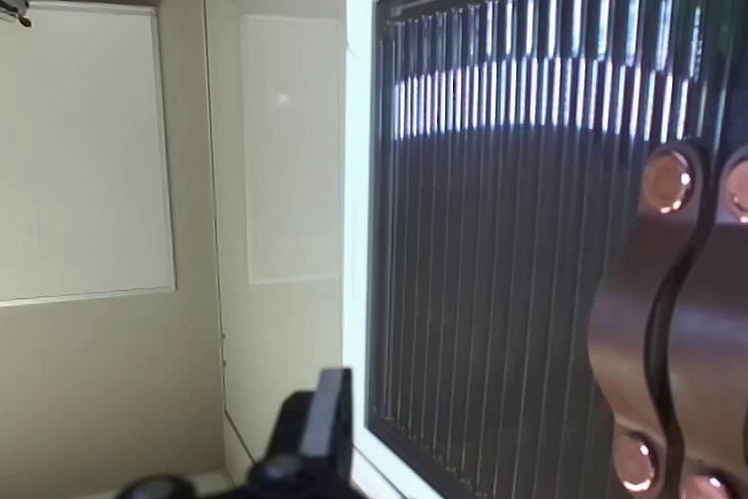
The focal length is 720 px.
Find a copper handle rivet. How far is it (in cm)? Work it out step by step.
Location: (667, 173)
Edge pixels: (667, 152), (667, 212)
Size in the image = 212 − 152 = 60 px
Actual size ≈ 1.4 cm
Distance from the camera = focal length × actual size / size in the image = 720 × 1.4 / 60 = 16.8 cm
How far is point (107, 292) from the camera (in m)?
2.59
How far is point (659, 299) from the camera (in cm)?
17.3
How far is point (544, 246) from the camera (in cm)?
23.1
